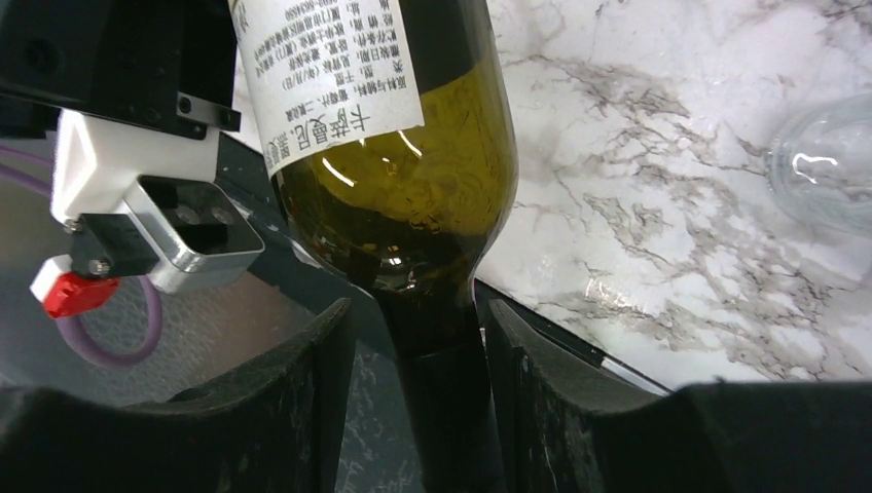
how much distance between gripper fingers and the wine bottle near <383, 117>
0.067 m
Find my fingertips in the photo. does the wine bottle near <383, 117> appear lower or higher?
higher
